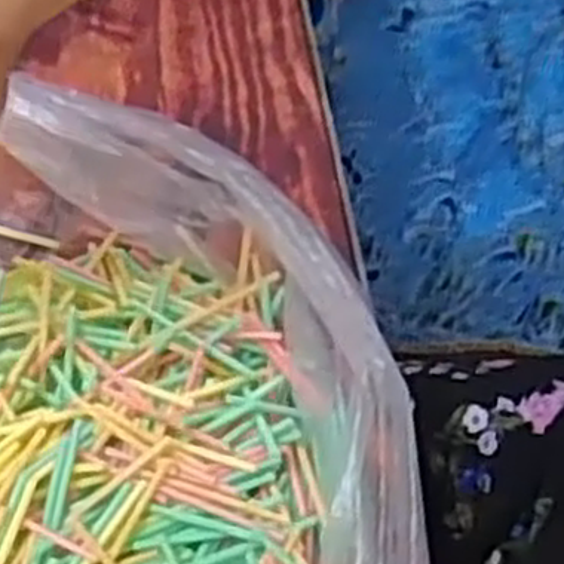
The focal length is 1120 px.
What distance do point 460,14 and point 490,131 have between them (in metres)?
0.120

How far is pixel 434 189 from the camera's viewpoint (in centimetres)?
89.5

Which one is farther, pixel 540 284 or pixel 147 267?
pixel 540 284

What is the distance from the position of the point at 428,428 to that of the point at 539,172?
0.390 metres

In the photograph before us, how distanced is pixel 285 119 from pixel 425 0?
0.421 m

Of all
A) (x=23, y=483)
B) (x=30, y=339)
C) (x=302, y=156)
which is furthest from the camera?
(x=302, y=156)

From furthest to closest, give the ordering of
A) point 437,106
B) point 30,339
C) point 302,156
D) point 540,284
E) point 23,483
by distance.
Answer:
point 437,106, point 540,284, point 302,156, point 30,339, point 23,483

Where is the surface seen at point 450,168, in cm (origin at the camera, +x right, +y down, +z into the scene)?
(13.1, -8.8, 90.4)

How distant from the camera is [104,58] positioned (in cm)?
61.9

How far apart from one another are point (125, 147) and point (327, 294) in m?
0.121

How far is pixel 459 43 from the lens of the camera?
3.193ft

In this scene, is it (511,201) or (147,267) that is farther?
(511,201)

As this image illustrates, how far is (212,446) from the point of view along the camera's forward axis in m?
0.488

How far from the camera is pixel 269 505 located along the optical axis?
19.04 inches

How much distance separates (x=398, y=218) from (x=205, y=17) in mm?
294

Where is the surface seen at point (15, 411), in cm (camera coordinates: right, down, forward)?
(-12.1, 5.9, 49.8)

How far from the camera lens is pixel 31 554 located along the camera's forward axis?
1.524 ft

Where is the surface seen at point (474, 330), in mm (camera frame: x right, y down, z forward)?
(137, 35, 821)

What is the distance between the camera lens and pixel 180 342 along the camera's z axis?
0.513 m

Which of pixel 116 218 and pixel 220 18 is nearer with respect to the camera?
pixel 116 218

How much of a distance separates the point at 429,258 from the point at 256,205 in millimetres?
379

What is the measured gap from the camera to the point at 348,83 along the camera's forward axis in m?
0.947

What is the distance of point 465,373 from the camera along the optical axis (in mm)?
603
